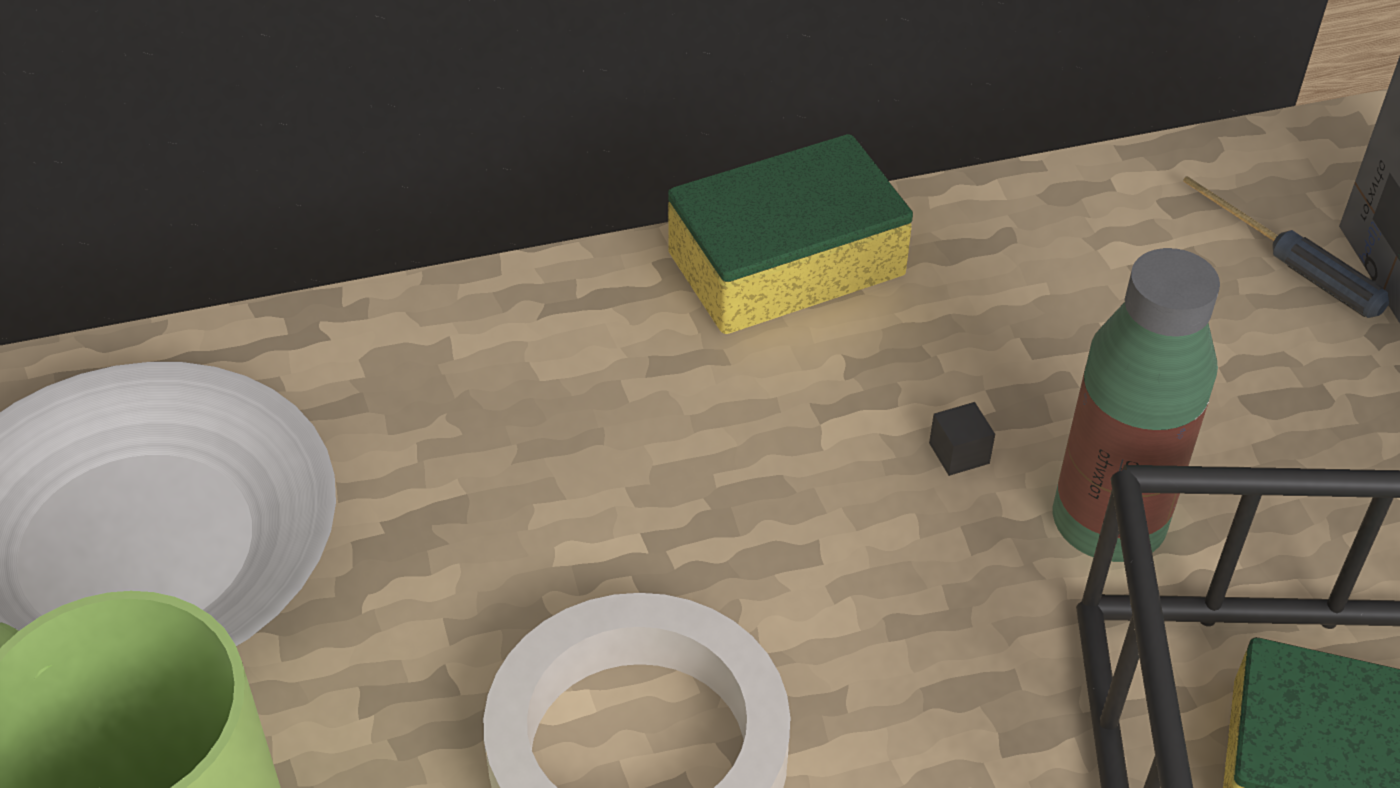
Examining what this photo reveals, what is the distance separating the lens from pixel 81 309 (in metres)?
0.978

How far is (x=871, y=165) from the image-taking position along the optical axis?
82.4 cm

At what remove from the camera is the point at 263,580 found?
0.705 m

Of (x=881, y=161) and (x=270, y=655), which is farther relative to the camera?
(x=881, y=161)

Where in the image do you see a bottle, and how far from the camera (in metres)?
(1140, 394), 0.660 metres

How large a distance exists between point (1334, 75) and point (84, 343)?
1.968m

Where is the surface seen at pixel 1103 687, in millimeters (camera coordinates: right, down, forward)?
(145, 105, 677)

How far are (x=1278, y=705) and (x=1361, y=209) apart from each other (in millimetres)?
276

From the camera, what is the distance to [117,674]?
1.970 feet

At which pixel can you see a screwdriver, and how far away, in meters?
(1315, 264), 0.821 meters

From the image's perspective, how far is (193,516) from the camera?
0.734 m

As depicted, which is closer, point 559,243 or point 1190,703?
point 1190,703

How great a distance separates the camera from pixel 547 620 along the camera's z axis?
679 mm

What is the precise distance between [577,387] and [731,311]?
72 millimetres

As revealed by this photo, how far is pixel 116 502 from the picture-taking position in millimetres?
739

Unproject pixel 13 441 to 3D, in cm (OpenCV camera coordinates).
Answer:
(-27.0, 1.9, 74.3)

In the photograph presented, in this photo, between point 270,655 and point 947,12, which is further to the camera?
point 947,12

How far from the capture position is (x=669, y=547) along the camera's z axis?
0.731 metres

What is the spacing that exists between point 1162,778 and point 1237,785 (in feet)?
0.276
